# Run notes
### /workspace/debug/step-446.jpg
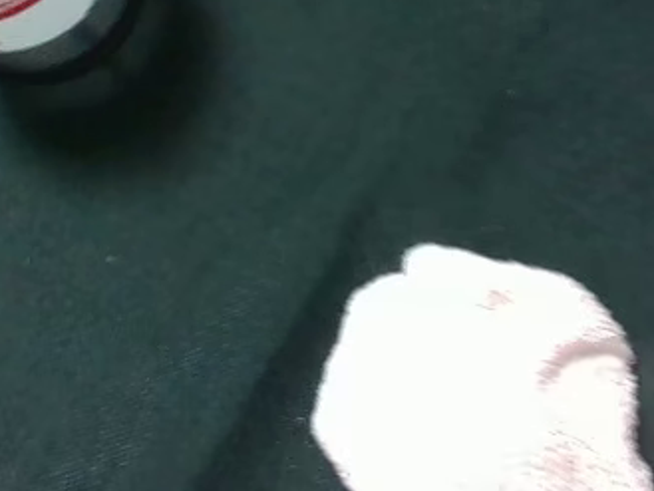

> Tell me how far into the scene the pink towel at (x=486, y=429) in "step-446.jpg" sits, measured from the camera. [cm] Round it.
32
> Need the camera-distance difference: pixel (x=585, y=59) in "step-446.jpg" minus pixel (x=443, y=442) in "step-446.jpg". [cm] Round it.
10
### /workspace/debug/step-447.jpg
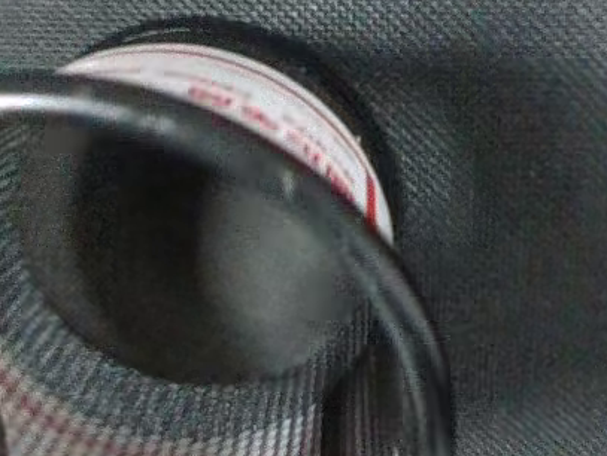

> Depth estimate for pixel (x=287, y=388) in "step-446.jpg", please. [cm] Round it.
41
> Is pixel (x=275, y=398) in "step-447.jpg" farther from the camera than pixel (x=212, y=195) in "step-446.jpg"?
no
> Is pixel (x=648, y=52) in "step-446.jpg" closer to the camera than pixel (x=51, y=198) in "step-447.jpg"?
no
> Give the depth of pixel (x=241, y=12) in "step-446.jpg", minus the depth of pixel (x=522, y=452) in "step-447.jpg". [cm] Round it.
23
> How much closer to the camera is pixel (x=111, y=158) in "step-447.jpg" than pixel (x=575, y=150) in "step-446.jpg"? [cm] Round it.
23
